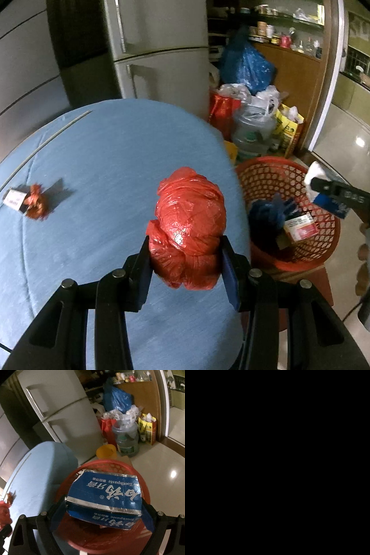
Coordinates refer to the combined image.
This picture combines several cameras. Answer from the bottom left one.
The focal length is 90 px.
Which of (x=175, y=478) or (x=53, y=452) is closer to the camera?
(x=53, y=452)

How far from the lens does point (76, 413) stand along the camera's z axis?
764mm

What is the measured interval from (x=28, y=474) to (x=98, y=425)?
861mm

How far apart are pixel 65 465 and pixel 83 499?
21.9 centimetres

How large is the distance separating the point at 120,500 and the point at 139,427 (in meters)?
1.016

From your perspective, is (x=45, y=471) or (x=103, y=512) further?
(x=45, y=471)

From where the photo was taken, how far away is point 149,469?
2.372ft

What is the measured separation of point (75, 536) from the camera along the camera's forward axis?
0.499ft

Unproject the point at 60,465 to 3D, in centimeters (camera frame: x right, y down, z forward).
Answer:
(-10.4, 0.9, 27.5)

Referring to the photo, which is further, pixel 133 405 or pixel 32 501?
pixel 133 405

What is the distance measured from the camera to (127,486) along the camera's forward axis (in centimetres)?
10.1

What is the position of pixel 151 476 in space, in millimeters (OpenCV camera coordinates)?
(542, 122, 666)

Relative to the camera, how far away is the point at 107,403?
99.4 centimetres

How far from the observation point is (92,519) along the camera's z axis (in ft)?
0.303

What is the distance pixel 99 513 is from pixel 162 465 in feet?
3.020

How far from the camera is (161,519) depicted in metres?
0.047

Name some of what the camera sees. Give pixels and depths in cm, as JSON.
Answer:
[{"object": "red basket", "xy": [143, 482], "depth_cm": 16.5}, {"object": "toothpaste box", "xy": [104, 498], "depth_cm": 9.0}]

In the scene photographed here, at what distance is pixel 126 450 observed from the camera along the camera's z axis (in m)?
0.854
